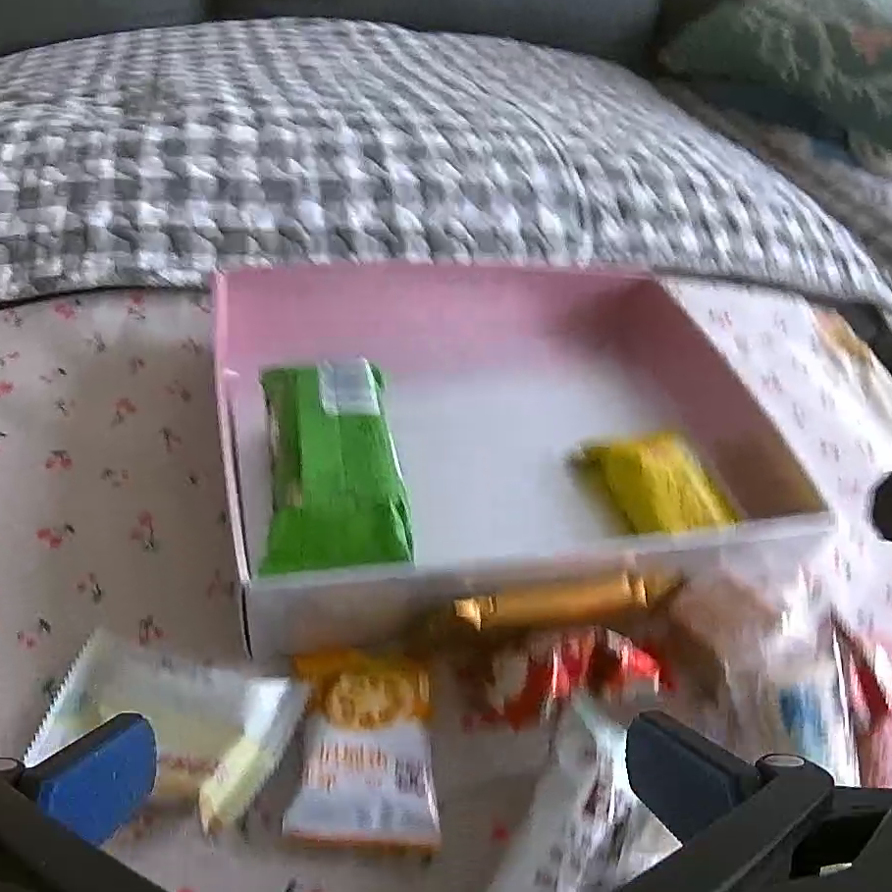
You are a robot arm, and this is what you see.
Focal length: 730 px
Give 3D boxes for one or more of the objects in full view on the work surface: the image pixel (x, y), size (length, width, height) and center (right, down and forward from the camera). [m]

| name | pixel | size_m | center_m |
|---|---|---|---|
| clear plastic snack packet | [367, 776] | [0.068, 0.047, 0.015] | [-0.026, 0.100, 0.225] |
| red candy wrapper | [528, 682] | [0.063, 0.029, 0.037] | [0.040, 0.085, 0.239] |

